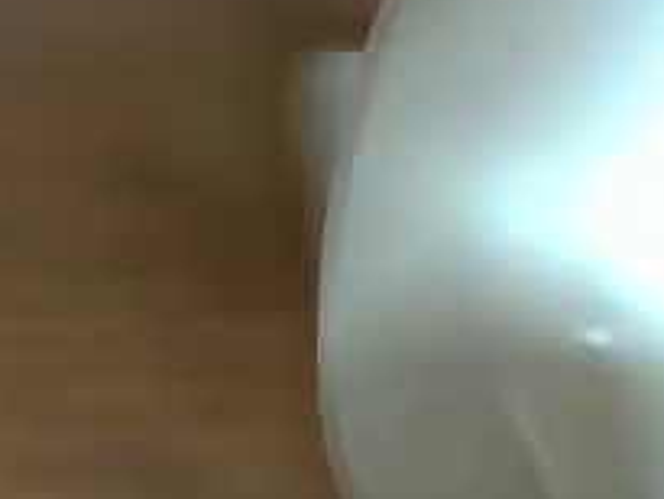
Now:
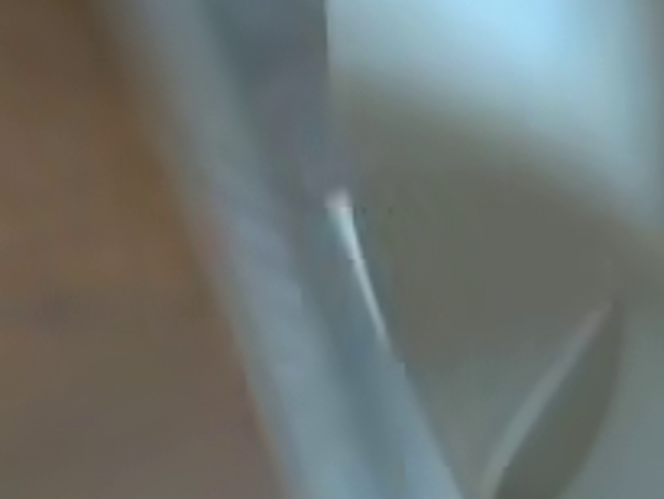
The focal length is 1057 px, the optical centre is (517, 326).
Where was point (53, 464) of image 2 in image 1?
out of view
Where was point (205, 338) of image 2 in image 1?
out of view
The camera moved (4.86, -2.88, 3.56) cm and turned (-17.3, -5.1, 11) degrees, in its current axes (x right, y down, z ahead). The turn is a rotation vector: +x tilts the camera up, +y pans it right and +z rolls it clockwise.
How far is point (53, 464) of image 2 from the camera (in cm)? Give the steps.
Same point in image 1: out of view, so can't triangulate
Depth ≈ 29.3 cm
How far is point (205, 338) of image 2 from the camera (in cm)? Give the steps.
Same point in image 1: out of view, so can't triangulate
Depth ≈ 30.1 cm
